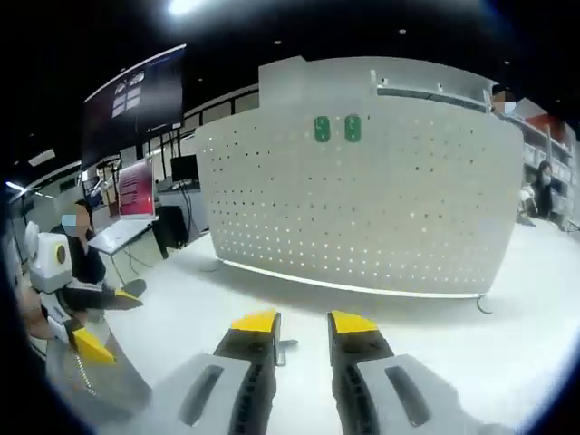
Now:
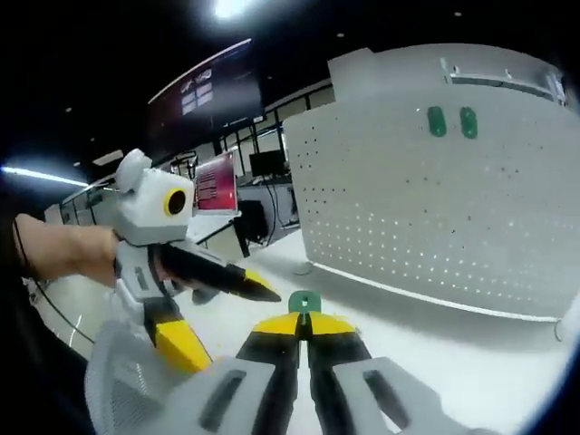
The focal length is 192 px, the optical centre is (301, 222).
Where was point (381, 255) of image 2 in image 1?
[288, 249]
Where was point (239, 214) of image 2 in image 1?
[157, 218]
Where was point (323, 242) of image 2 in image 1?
[235, 241]
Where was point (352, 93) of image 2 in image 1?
[277, 99]
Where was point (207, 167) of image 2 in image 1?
[129, 171]
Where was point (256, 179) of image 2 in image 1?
[175, 184]
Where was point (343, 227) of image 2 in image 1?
[252, 226]
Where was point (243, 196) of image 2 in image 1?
[163, 201]
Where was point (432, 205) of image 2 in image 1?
[329, 200]
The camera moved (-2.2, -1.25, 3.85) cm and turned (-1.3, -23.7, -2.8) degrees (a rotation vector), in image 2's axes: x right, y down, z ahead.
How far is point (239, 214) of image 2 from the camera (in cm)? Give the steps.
In image 1: (157, 218)
Lens distortion: too large to triangulate
Estimated depth: about 67.9 cm
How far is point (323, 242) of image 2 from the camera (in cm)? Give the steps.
In image 1: (235, 241)
Lens distortion: small
With the camera's turn undone = (235, 241) rotated by (1.3, 23.7, 2.8) degrees = (316, 235)
Shift in x = 316 - 323 = -7 px, too small to triangulate
Estimated depth: about 44.9 cm
